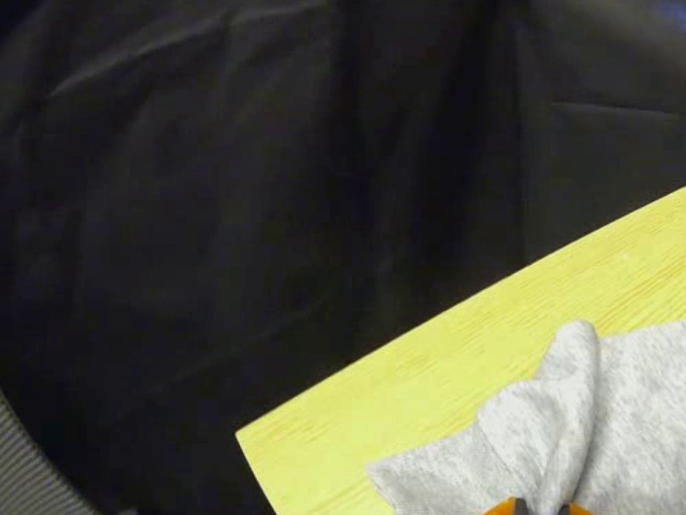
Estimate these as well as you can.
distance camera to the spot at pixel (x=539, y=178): 66.1 cm.
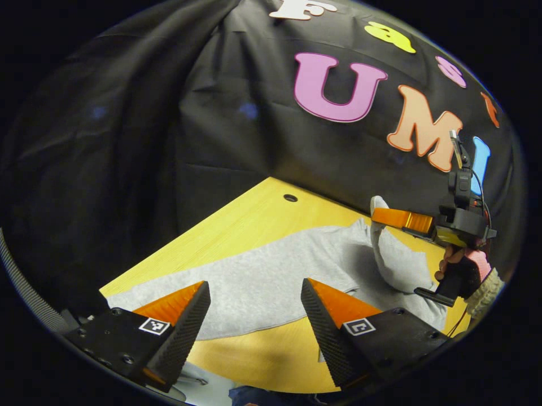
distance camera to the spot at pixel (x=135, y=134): 38.1 cm.
